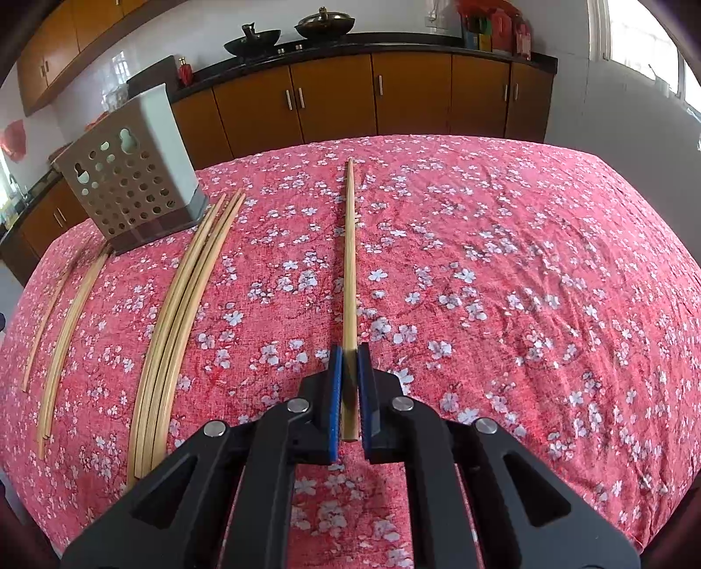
What's the depth to the point at <320, 171>? A rough figure will do.
270mm.
What's the depth to the point at <184, 211>? A rough figure will do.
222mm.
What's the depth to the point at <210, 471>? A rough figure will do.
44mm.
What's the depth to the point at <318, 398>? A rough figure will do.
79mm.
What's the depth to the point at <375, 195>? A rough figure will do.
229mm.
What's the depth to the point at <281, 188>? A rough figure will do.
256mm.
what depth is the point at <322, 369> at
A rough figure will do.
130mm.
How far is the point at <184, 211> to the point at <281, 188>? A rough figure will do.
102mm.
